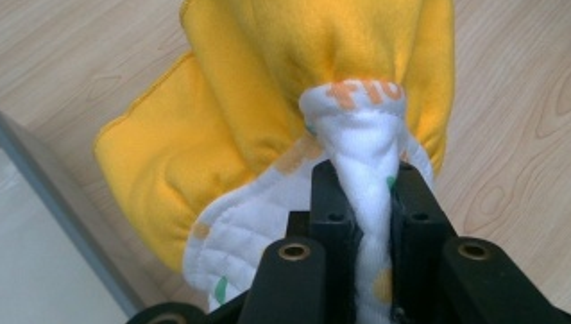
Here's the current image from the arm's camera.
I want to know how far the surface at 22,296 is from the camera. Give it in centimetres.
=> 26.9
I want to know how far the surface at 564,196 is from the camera. Give it in centimetres.
=> 26.2
Does the surface at 18,178 lie beyond 69 centimetres of the camera?
=> No
What's nearer the camera in this picture, the surface at 342,162 or the surface at 83,308?
=> surface at 342,162
How far away from the viewer does the surface at 305,18 sit (centimetres)?
=> 8.7
